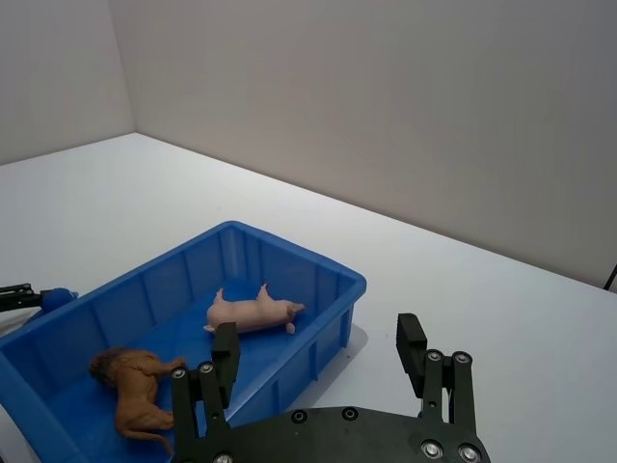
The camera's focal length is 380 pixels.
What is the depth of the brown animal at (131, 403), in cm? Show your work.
Actual size ≈ 6.4 cm
Opposite edges: (127, 436), (139, 351)
Apparent size = √((139 - 127)² + (436 - 351)²) = 86 px
Distance = focal length · actual size / apparent size = 380 · 6.4 / 86 = 28.3 cm
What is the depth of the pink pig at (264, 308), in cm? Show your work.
Actual size ≈ 9.0 cm
Opposite edges: (209, 308), (303, 309)
Apparent size = √((303 - 209)² + (309 - 308)²) = 94 px
Distance = focal length · actual size / apparent size = 380 · 9.0 / 94 = 36.4 cm
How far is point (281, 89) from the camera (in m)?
0.60
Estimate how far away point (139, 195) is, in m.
0.63
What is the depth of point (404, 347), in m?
0.16
